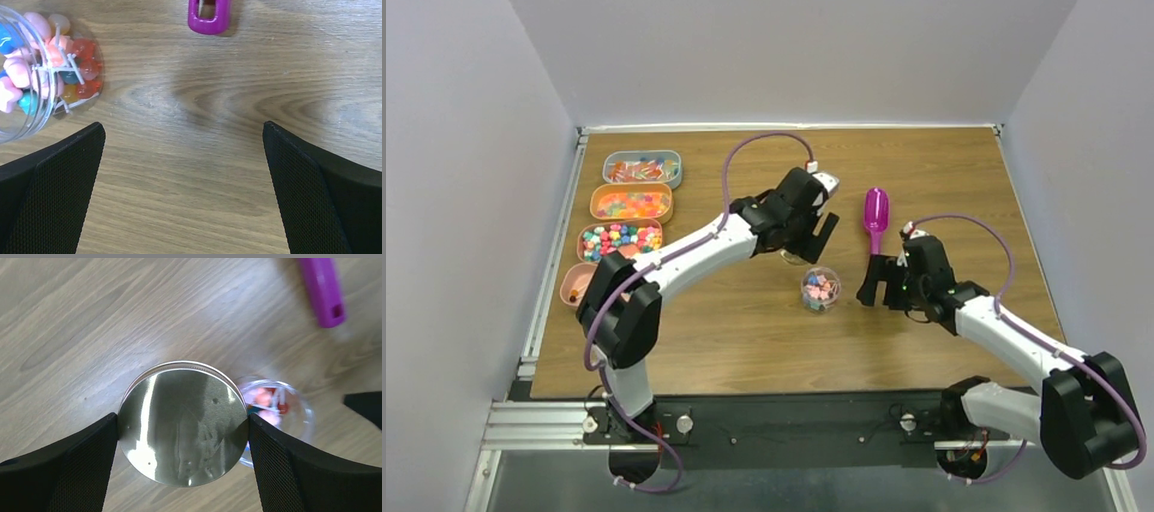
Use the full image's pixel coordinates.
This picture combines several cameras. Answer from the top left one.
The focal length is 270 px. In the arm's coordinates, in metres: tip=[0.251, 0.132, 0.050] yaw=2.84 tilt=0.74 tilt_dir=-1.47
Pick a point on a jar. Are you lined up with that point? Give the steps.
Jar: pixel (10, 83)
Going straight down, the gripper lands at: (202, 110)
Error right in the picture ≈ -0.126 m
Error up in the picture ≈ 0.019 m
Picture right, in the arm's axes = (cos(yaw), sin(yaw)) = (cos(2.84), sin(2.84)) = (-0.955, 0.297)
Picture up, in the arm's axes = (-sin(yaw), cos(yaw)) = (-0.297, -0.955)
Move = error right × picture right + error up × picture up = -0.126 × (-0.955, 0.297) + 0.019 × (-0.297, -0.955) = (0.115, -0.056) m
Target = tip + move = (0.251, 0.132) + (0.115, -0.056) = (0.366, 0.076) m
Length of the move = √(0.115² + (-0.056)²) = 0.128 m
Lined up (within 0.02 m)? 0.128 ≥ 0.02, so no
